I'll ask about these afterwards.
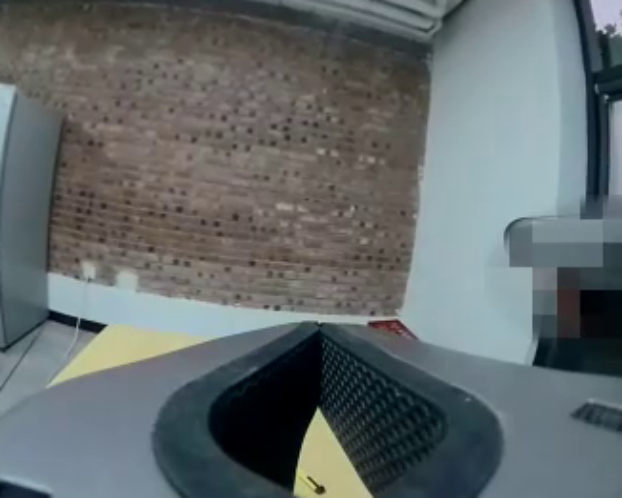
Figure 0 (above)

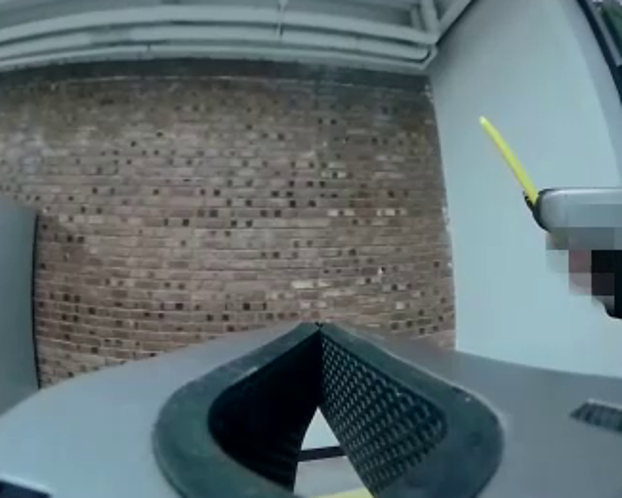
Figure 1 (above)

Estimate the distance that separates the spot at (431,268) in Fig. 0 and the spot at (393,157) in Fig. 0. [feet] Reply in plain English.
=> Around 2.6 ft.
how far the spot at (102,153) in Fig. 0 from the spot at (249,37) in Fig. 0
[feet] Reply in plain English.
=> Close to 4.1 ft.
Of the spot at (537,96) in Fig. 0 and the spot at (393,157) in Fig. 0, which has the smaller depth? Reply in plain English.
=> Closer: the spot at (537,96) in Fig. 0
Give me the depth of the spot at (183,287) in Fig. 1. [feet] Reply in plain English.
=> Roughly 4.9 ft.
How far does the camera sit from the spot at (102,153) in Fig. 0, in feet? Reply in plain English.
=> Depth: 5.1 ft.
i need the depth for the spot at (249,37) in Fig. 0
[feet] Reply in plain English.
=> Depth: 5.1 ft.
